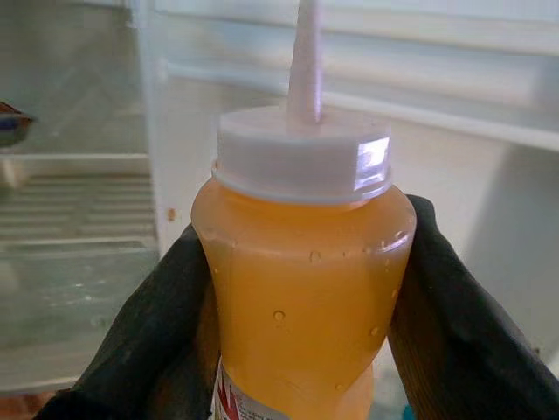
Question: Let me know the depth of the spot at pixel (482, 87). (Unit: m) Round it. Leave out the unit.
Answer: 0.18

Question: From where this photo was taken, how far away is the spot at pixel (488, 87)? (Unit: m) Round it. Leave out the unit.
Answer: 0.18

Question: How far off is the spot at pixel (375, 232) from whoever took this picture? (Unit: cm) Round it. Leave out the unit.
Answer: 6

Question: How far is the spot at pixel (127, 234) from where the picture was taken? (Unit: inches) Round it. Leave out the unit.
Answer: 24

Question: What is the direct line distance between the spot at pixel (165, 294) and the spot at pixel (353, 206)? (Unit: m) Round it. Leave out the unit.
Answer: 0.04

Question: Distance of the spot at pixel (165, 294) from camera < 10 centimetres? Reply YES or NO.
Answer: YES

